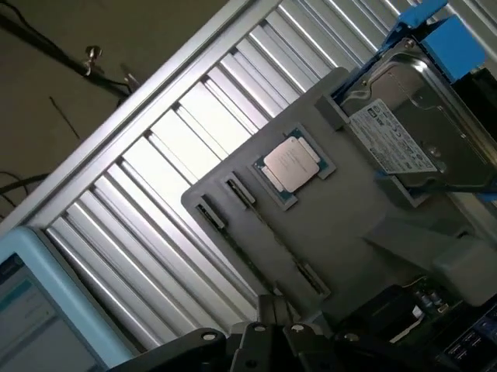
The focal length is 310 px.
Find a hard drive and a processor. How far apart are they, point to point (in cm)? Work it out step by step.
Hard drive: pixel (404, 132), depth ≈ 20.1 cm
Processor: pixel (290, 164), depth ≈ 28.4 cm
Gap in the image plane ≈ 6.5 cm
Depth gap = 28.4 - 20.1 = 8.3 cm
Straight-line distance = sqrt(gap in the image plane^2 + depth gap^2) = sqrt(6.5^2 + 8.3^2) = 10.5 cm
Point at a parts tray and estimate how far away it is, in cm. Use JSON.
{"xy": [364, 225], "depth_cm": 29.8}
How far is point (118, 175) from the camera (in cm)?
31.0
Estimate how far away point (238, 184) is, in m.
0.28
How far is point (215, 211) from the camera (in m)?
0.29
